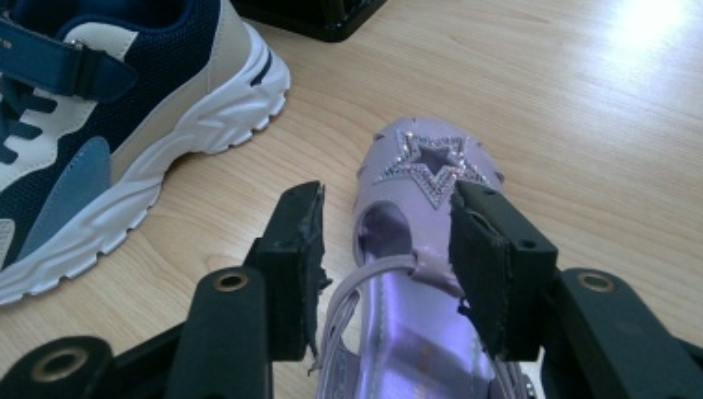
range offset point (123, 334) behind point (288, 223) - 0.104 m
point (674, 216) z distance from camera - 0.198 m
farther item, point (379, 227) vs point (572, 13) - point (572, 13)
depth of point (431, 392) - 0.151 m
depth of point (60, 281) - 0.206 m
